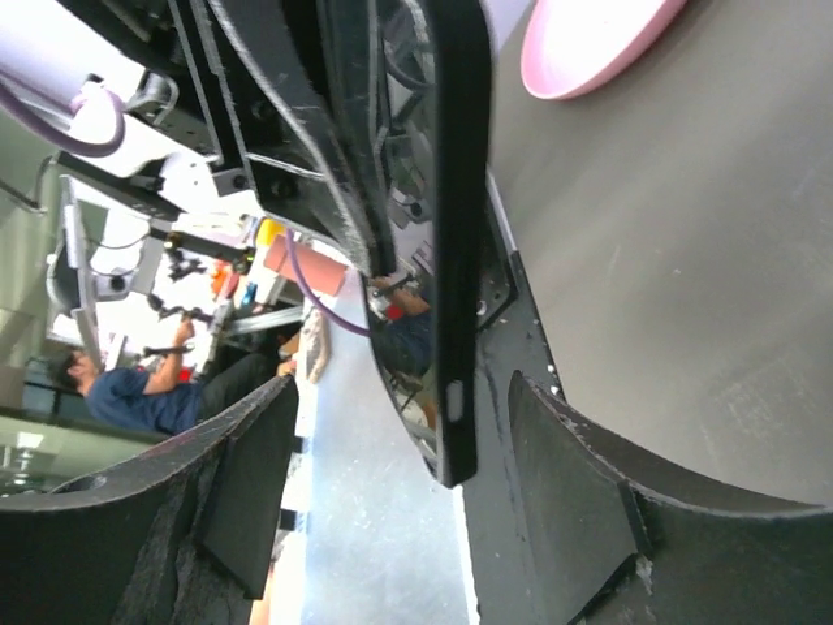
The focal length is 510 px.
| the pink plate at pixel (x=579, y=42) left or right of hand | Right. |
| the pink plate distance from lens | 43 cm. |
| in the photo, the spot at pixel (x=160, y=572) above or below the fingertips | Below. |
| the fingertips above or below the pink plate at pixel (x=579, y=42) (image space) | Below. |
